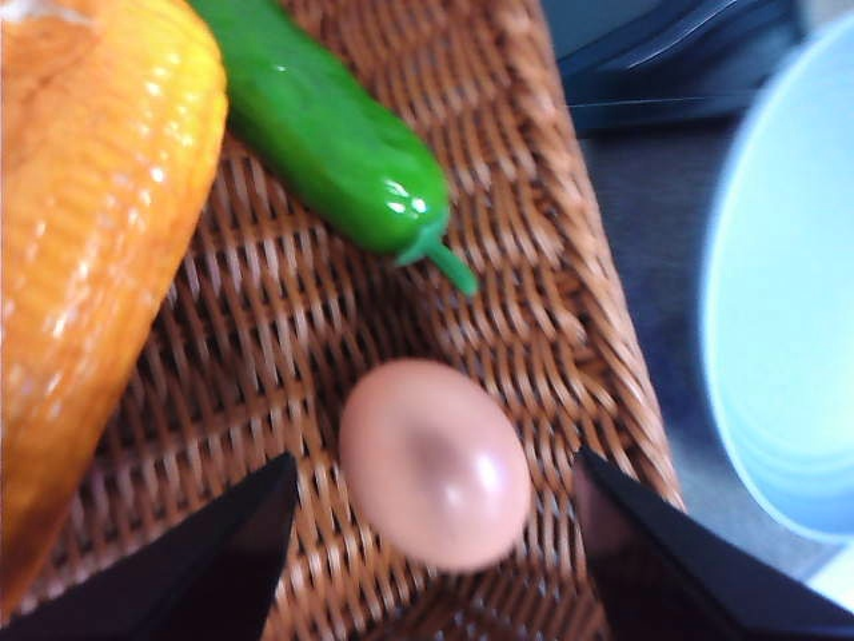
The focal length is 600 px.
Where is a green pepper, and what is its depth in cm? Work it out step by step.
Pixel: (335, 134)
Opposite edges: (290, 188), (375, 101)
Apparent span = √((375 − 290)² + (188 − 101)²) = 122 px
Real span ≈ 3.1 cm
Depth = focal length × real span ÷ apparent span = 600 × 3.1 ÷ 122 = 15.2 cm
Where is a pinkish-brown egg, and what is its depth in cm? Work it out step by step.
Pixel: (434, 461)
Opposite edges: (351, 392), (517, 539)
Apparent span = √((517 − 351)² + (539 − 392)²) = 222 px
Real span ≈ 5.6 cm
Depth = focal length × real span ÷ apparent span = 600 × 5.6 ÷ 222 = 15.1 cm
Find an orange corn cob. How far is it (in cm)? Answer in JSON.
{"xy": [94, 227], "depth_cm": 10.5}
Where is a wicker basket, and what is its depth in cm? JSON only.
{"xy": [561, 267], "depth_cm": 16.0}
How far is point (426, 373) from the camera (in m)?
0.15
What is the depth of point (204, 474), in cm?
15.4
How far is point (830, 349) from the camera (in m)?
0.31
